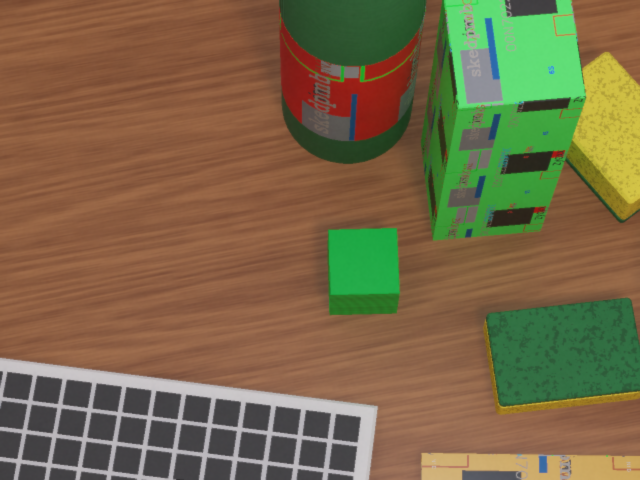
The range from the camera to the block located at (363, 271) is 4.0 ft.
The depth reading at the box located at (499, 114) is 3.5 ft.
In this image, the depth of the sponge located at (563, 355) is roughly 4.0 ft.
